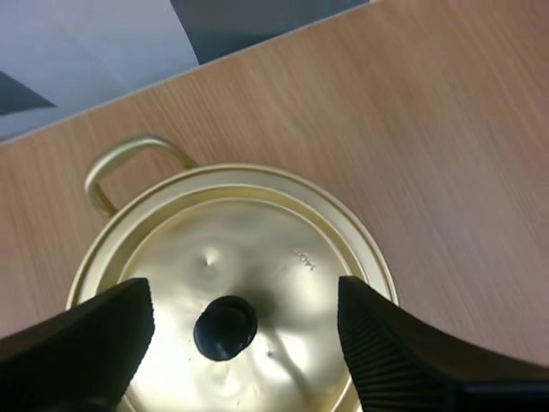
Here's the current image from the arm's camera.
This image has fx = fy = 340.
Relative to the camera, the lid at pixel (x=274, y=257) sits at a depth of eighteen centimetres.
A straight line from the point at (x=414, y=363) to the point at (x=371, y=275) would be twelve centimetres long.
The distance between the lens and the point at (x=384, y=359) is eight centimetres.
